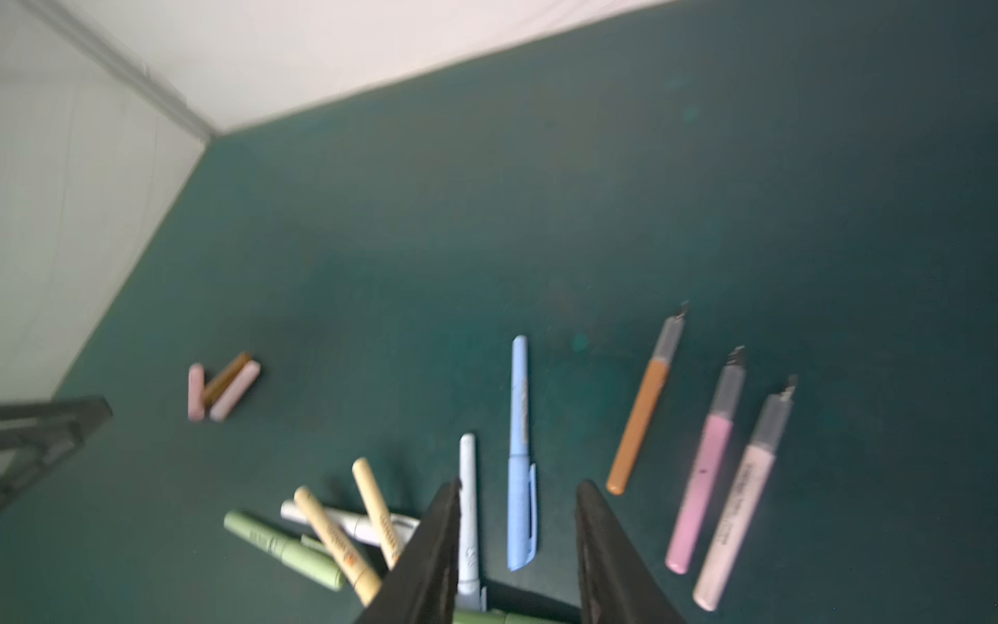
Question: How far forward is the brown pen at (656, 371), measured from the fingertips along where the gripper points? Answer in a sentence.
Answer: Ignoring sideways offset, the brown pen at (656, 371) is ahead of the fingertips along the gripper's pointing direction by 11.8 centimeters.

Question: Determine the axial distance between the fingertips and the blue pen at (521, 521). Answer in a sentence.
Answer: Projected onto the approach axis, the distance from the fingertips to the blue pen at (521, 521) comes to 7.3 centimeters.

Question: what's the side-to-side gap from the fingers to the blue pen at (521, 521)
Answer in a sentence.
Answer: I need to move sideways to line up with the blue pen at (521, 521), and the move is 0.4 centimeters to the right.

Question: In the wrist-mounted camera's picture, how far above or below the tool's aim does the blue pen at (521, 521) appear? Answer in a sentence.
Answer: The up/down offset of the blue pen at (521, 521) from the tool axis, in the end effector's frame, is 12.1 centimeters down.

Question: How far is the brown pen at (656, 371) laterally from where the fingertips are? Answer in a sentence.
Answer: The lateral move that lines the hand up with the brown pen at (656, 371) is 9.1 centimeters to the right.

Question: How far are the pincers' tips from the pale pink pen at (244, 380)? Answer in a sentence.
Answer: The gap between the jaw tips and the pale pink pen at (244, 380) is about 38.1 centimeters.

